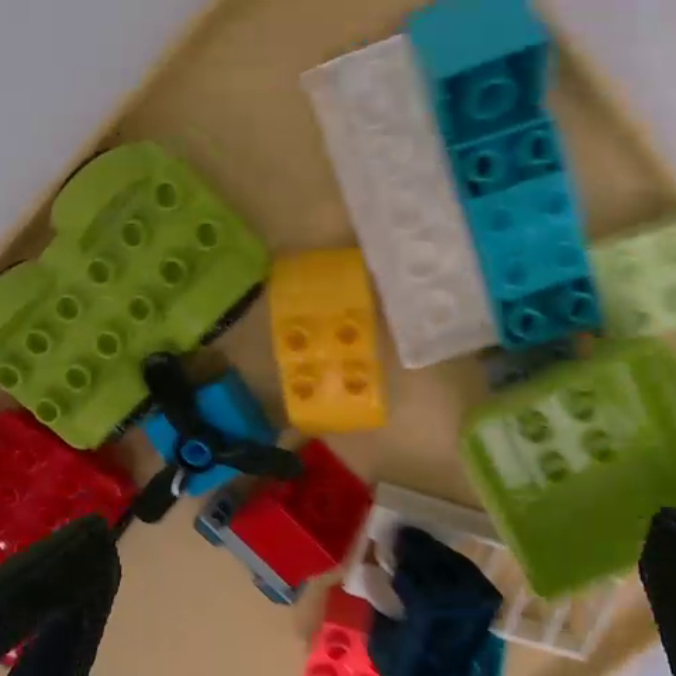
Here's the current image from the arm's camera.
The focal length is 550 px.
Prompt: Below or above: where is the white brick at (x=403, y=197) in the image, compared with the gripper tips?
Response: above

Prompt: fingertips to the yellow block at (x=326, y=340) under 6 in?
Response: yes

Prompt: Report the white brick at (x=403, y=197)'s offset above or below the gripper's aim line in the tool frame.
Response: up 1.5 in

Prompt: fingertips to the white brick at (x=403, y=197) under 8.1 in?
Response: yes

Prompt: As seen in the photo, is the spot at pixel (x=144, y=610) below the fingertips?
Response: yes

